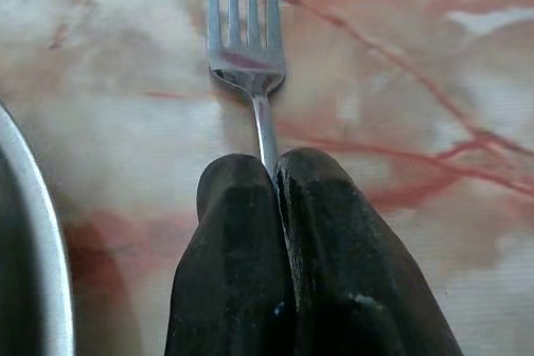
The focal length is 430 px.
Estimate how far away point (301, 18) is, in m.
0.145
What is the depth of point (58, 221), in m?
0.091
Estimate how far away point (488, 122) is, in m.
0.121
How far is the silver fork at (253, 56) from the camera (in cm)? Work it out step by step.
Actual size: about 2.5 cm
Opposite edges: (210, 61), (283, 53)
Size in the image = sqrt((283 - 210)^2 + (61 - 53)^2) = 73 px
Depth = focal length * actual size / size in the image = 430 * 2.5 / 73 = 14.7 cm
